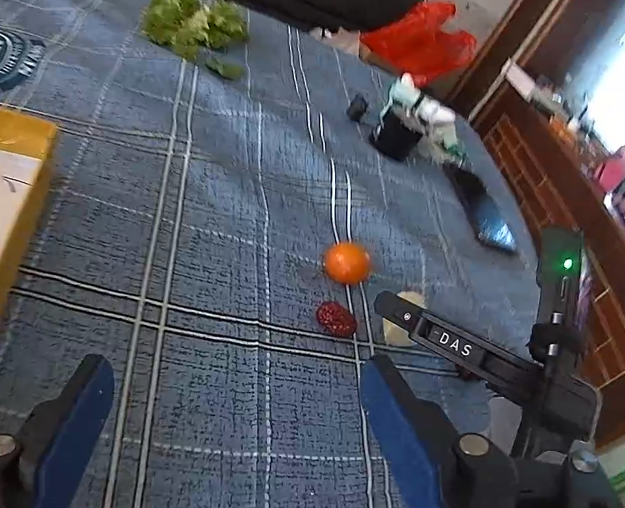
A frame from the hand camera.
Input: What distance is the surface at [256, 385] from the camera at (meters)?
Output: 0.240 m
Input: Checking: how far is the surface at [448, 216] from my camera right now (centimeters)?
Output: 49.2 cm
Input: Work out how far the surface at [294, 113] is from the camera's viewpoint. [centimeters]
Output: 45.9 cm
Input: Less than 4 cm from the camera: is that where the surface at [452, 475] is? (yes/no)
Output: no
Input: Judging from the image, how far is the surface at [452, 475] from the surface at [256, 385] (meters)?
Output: 0.183 m
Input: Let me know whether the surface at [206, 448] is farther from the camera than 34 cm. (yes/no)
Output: no
